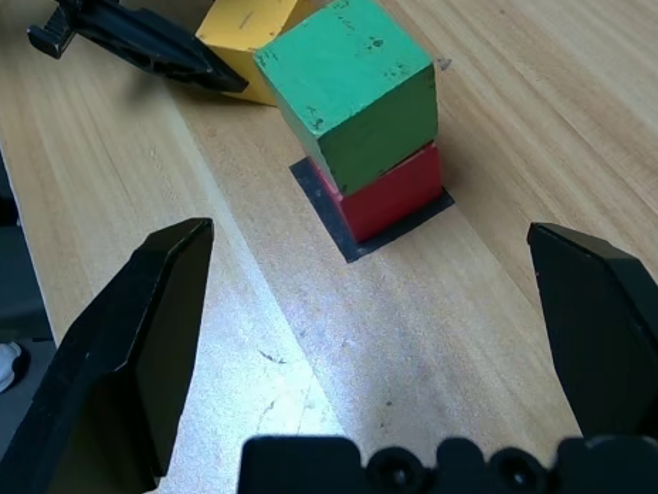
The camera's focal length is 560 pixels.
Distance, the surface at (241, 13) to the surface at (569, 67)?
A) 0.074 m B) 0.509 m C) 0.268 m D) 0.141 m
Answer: D
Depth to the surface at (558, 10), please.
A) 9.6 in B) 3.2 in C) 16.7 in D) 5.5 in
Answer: A
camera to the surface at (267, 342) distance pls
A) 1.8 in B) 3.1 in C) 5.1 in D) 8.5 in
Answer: D
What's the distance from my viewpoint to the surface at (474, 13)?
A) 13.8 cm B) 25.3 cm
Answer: B
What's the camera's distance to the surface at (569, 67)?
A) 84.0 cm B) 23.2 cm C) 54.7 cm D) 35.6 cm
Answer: B
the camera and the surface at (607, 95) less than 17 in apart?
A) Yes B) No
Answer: A
